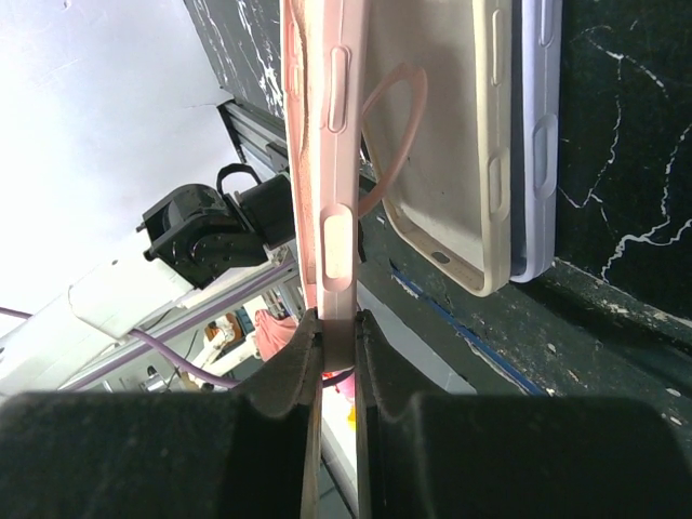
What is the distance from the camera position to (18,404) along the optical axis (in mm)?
34

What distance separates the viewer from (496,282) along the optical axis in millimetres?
156

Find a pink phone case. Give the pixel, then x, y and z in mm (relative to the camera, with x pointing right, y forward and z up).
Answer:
(320, 130), at (-6, 100, 32)

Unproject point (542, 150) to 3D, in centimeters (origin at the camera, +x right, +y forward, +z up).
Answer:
(5.8, 12.5, 3.4)

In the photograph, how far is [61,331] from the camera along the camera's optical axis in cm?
35.6

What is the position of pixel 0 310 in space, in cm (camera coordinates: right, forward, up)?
(-42.0, 50.8, -5.7)

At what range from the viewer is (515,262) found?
0.504 ft

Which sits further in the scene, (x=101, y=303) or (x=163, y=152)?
(x=163, y=152)

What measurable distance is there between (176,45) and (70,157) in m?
0.211

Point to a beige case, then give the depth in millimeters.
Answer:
(433, 130), 160 millimeters

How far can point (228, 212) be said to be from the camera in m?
0.373

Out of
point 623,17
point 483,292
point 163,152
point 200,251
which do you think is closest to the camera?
point 623,17

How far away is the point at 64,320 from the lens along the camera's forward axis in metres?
0.356

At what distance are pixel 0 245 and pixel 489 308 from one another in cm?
67.4

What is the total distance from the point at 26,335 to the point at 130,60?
386mm

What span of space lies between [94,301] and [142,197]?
1.084ft

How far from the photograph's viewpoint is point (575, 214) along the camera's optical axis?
0.444 ft

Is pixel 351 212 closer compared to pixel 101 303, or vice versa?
pixel 351 212

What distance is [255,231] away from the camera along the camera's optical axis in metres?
0.384
